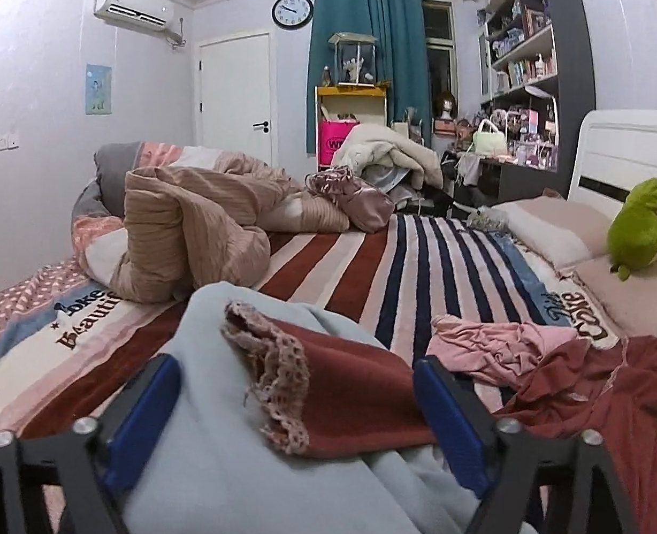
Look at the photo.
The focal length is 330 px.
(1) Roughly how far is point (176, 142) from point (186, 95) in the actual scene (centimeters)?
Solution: 56.8
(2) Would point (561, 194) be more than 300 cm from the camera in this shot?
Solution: no
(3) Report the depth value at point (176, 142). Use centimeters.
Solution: 282.9
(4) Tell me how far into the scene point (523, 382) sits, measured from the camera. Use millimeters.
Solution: 397
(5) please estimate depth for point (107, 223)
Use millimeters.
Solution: 735
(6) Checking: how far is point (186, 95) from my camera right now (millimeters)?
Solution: 2869
